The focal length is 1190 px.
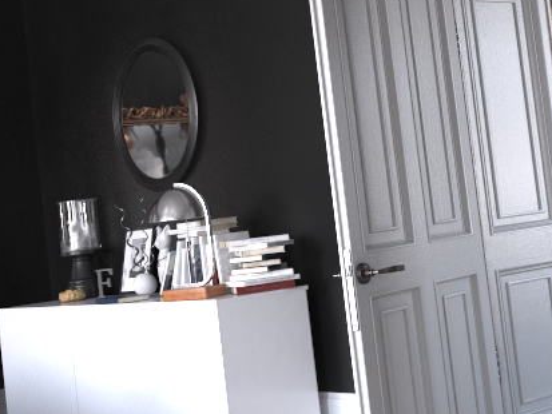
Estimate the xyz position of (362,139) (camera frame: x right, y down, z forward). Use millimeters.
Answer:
(332, -258, 4511)

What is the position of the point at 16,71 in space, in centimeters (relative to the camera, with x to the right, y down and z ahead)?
(-182, -95, 835)

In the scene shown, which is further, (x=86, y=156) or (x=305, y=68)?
(x=86, y=156)

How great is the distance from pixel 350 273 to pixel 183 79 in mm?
2761

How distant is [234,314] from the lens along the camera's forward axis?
5740mm

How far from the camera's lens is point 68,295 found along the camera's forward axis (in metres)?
7.30

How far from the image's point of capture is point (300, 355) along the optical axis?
19.6ft

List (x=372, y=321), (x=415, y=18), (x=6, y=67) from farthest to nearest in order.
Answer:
(x=6, y=67), (x=415, y=18), (x=372, y=321)

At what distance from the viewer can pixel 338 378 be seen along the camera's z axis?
6.03 meters

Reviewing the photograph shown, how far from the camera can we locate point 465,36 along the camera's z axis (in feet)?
17.3

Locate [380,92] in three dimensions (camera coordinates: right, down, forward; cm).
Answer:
(41, -45, 465)

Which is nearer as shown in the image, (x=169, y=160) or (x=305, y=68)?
(x=305, y=68)

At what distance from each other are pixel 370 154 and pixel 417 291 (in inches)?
23.3

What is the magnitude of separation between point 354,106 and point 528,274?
4.84 feet

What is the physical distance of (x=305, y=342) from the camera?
5991mm

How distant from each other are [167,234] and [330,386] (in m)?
1.28

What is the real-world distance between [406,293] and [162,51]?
288cm

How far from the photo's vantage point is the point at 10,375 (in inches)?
295

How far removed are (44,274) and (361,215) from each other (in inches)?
174

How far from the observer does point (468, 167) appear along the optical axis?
16.9 ft

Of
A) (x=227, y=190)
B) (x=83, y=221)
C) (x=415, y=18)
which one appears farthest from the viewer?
(x=83, y=221)

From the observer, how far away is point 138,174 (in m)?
7.29

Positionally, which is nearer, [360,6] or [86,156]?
[360,6]
